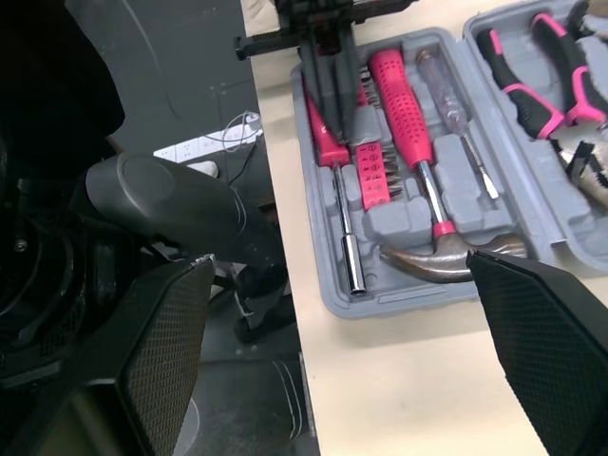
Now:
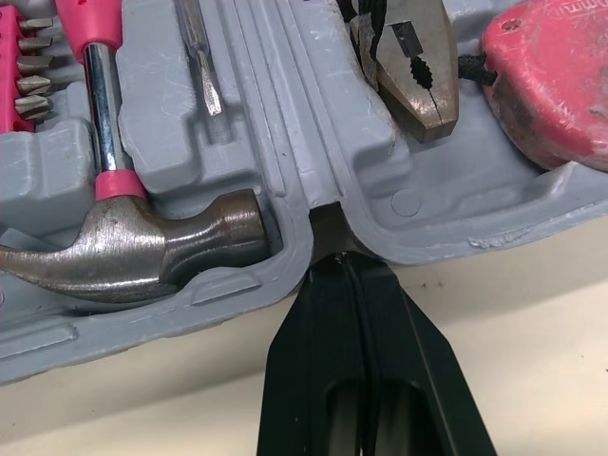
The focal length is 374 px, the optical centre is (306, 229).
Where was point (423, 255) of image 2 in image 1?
out of view
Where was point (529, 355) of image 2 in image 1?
out of view
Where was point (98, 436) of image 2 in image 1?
[420, 348]
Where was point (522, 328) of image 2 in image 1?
out of view
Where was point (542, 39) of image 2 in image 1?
out of view
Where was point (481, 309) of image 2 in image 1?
out of view
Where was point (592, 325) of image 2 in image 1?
out of view
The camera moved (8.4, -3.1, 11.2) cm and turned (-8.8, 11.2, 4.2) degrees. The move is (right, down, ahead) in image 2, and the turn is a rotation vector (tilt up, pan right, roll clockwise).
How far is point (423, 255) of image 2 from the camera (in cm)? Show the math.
In image 1: out of view, so can't triangulate
Estimated depth ≈ 8.7 cm
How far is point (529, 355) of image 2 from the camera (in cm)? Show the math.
In image 1: out of view, so can't triangulate
Estimated depth ≈ 10.7 cm
